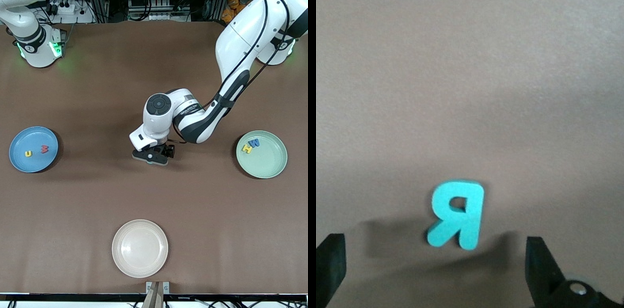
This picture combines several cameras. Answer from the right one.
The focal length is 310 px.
**Question:** Edge to edge, how wide is the teal letter @ (457, 215) in centimeters?
**Answer:** 2.4 centimetres.

